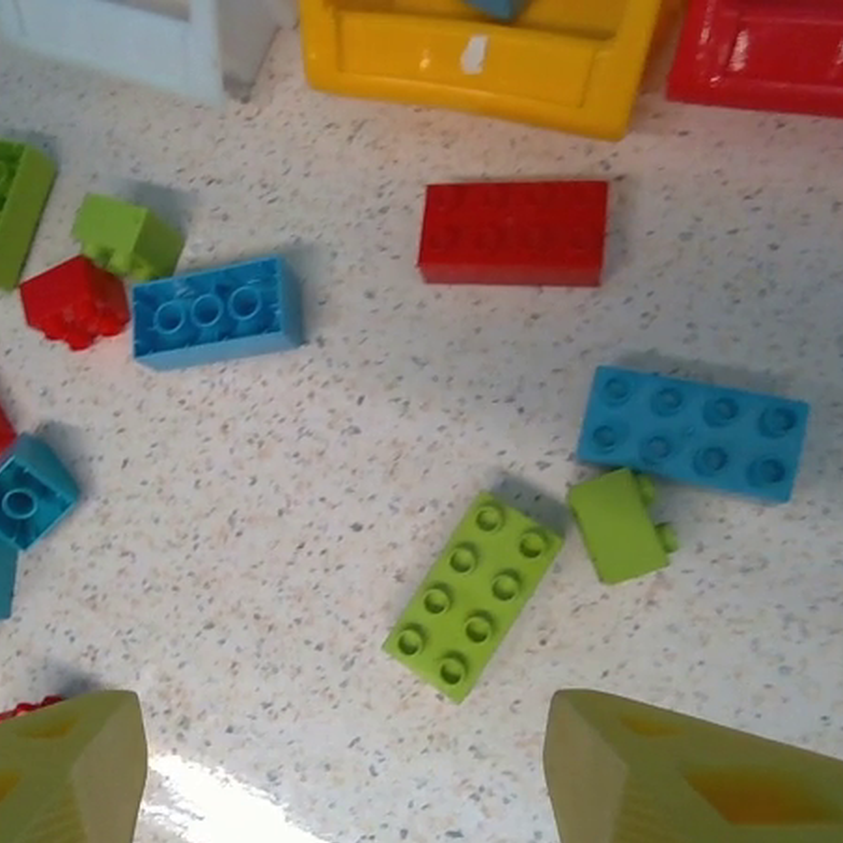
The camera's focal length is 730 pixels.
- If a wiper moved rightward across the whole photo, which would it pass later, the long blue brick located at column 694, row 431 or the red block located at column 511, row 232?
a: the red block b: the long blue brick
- b: the long blue brick
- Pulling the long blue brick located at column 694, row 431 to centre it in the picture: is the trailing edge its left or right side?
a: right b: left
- a: right
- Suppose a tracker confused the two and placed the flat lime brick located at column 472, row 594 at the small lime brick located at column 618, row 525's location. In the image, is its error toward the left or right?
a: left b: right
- b: right
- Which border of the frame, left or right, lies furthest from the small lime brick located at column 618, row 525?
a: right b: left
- b: left
